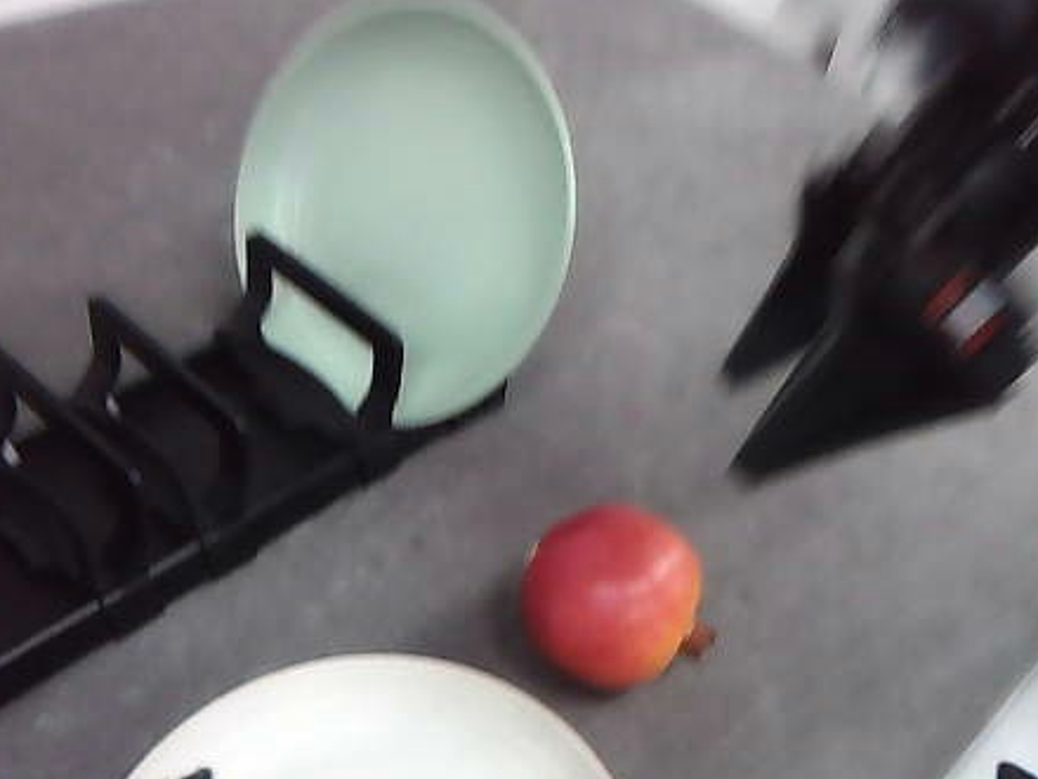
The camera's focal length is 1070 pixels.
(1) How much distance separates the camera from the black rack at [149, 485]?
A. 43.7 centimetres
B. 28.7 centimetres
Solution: A
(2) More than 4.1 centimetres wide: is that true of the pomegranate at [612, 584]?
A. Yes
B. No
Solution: A
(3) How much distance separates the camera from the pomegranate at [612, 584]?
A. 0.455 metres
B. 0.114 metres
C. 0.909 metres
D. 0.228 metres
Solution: A
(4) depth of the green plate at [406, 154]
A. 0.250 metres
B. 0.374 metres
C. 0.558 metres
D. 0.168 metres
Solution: C
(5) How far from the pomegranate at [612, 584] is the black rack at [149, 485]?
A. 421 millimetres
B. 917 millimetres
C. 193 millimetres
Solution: C
